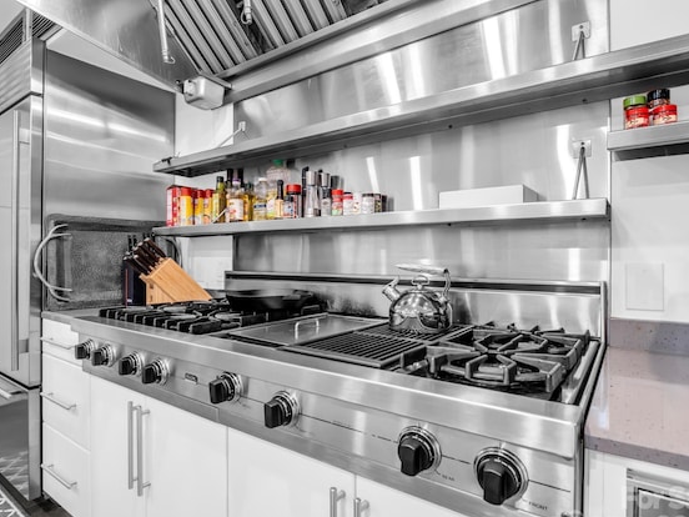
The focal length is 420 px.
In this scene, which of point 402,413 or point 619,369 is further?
point 619,369

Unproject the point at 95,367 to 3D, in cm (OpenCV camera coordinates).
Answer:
(-93, 41, 158)

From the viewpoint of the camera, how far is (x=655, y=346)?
1166mm

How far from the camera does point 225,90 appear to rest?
2.15m

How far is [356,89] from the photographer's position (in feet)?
5.79

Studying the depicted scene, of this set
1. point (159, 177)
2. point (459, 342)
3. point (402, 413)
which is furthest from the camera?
point (159, 177)

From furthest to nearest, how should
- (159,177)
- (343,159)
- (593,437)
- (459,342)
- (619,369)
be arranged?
1. (159,177)
2. (343,159)
3. (459,342)
4. (619,369)
5. (593,437)

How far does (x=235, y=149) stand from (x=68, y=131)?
3.17 feet

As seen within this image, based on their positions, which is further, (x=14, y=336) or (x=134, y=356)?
(x=14, y=336)

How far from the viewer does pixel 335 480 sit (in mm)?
905

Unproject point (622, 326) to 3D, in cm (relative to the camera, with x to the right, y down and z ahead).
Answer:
(81, 20, 121)

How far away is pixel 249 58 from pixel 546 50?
137cm

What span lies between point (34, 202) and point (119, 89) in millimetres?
769

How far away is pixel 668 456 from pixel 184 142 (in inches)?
100

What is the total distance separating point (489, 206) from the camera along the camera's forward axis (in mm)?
1213

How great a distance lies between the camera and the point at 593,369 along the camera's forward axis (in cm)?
94

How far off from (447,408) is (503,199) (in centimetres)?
72

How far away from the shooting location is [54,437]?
6.13ft

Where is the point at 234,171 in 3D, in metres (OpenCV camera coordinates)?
(-0.53, -0.42, 2.03)

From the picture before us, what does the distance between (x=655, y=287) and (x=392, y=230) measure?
87 centimetres

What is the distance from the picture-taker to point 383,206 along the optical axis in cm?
166

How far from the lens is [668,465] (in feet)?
1.99

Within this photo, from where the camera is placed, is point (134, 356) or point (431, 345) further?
point (134, 356)
